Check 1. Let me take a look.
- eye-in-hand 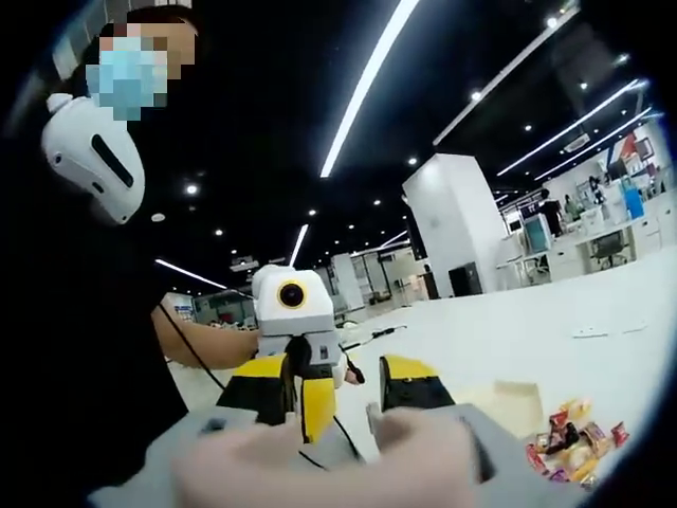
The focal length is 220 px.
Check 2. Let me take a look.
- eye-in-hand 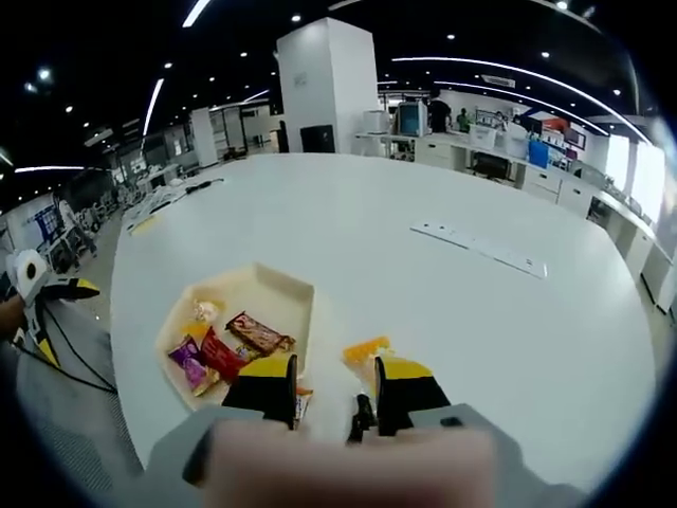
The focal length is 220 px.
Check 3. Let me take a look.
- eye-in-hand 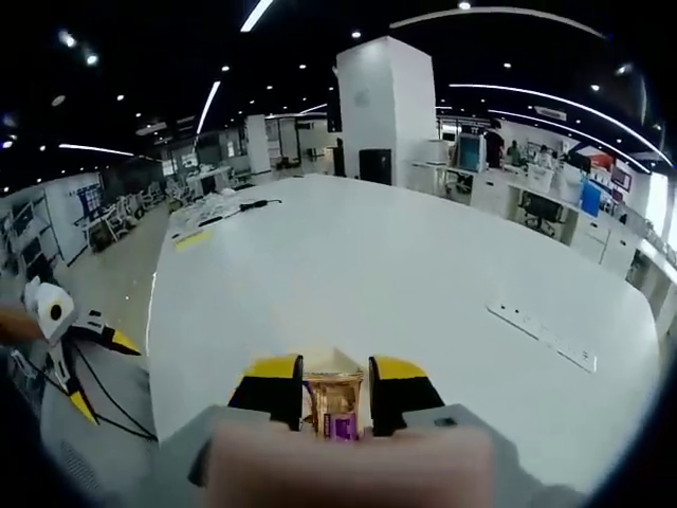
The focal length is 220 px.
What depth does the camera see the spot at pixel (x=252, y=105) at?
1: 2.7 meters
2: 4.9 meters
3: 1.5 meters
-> 2
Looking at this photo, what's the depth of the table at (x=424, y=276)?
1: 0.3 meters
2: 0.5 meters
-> 2
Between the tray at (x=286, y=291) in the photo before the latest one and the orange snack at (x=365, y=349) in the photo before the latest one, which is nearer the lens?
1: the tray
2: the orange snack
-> 2
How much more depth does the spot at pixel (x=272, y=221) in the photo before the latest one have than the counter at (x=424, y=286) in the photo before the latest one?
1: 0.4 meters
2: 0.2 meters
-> 2
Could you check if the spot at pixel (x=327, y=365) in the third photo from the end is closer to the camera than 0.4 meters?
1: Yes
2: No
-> 1
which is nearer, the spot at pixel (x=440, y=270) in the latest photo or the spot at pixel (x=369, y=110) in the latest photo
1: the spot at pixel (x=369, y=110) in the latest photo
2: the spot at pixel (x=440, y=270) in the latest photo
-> 2
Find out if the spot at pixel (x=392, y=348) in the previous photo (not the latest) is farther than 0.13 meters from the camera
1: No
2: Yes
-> 2
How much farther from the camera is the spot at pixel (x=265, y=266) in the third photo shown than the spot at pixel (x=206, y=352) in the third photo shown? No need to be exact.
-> 0.2 meters
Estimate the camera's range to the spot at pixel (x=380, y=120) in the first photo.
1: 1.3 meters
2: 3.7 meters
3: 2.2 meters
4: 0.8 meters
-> 3
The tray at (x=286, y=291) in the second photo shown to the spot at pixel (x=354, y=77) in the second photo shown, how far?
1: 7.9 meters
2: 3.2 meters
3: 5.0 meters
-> 2
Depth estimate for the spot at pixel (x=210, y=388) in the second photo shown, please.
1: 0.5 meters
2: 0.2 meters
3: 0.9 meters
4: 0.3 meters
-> 2
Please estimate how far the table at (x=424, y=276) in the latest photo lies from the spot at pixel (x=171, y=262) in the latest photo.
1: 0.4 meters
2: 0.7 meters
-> 2
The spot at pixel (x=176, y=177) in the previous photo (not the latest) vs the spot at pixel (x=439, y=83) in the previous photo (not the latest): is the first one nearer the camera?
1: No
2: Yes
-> 2
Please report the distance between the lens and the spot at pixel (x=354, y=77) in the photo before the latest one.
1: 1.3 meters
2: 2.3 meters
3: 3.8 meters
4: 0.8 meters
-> 2
